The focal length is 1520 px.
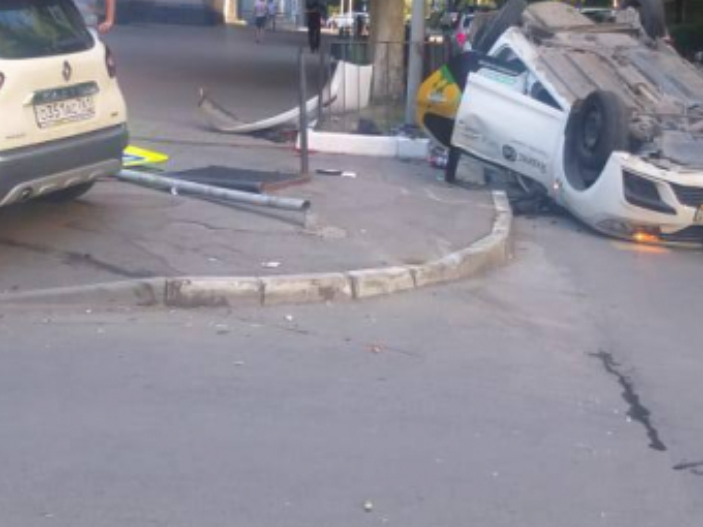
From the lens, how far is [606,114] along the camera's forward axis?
1070 cm

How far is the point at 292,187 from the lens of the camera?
1169 centimetres

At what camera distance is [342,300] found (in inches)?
343

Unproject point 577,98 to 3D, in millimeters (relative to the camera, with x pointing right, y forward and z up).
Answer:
(1705, 11367, 1245)

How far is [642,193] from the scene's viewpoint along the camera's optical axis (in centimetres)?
1053

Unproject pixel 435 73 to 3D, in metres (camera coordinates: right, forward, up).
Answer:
(0.77, 13.87, 1.75)

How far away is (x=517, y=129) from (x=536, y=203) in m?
0.68

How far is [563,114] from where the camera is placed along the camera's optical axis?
37.3 feet

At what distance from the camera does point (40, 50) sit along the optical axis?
8855mm

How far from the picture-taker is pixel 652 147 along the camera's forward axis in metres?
10.7

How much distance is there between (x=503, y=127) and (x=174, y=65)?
1369cm

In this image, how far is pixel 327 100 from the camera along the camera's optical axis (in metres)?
15.0

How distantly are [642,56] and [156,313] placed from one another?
5590 mm

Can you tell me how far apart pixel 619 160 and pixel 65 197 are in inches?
150

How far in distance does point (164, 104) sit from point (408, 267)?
360 inches

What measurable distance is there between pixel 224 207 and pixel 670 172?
3.10 meters

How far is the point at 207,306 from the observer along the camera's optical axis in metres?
8.39

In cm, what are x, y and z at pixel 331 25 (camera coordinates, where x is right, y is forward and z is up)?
(-58, 4416, 696)
